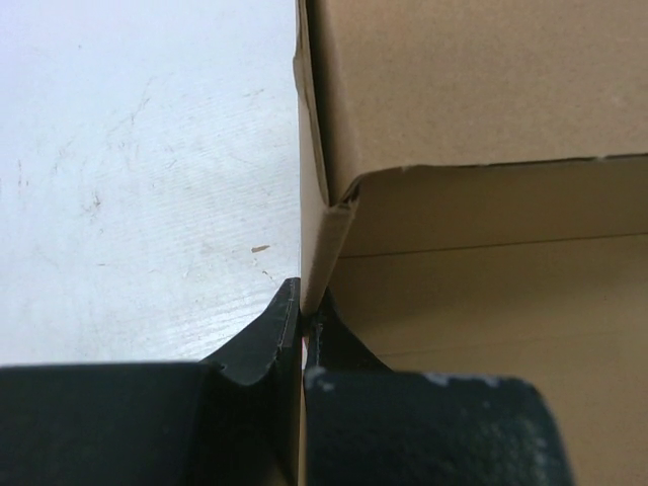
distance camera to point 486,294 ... 254 millimeters
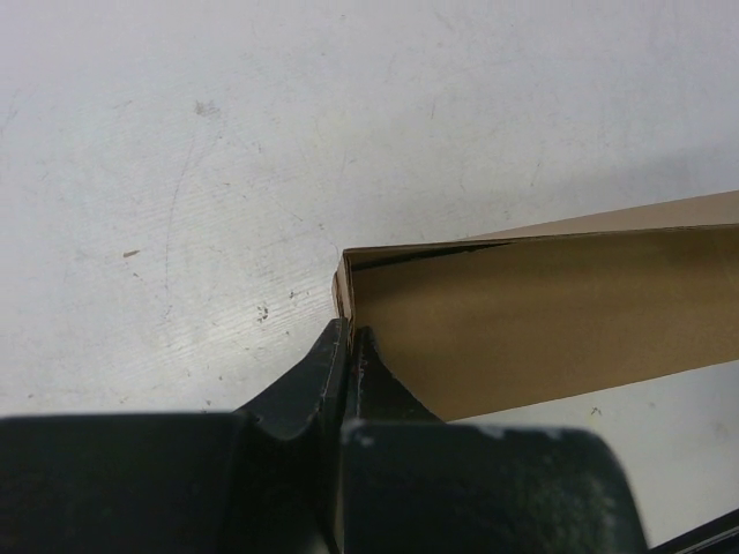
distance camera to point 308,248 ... 349 millimeters
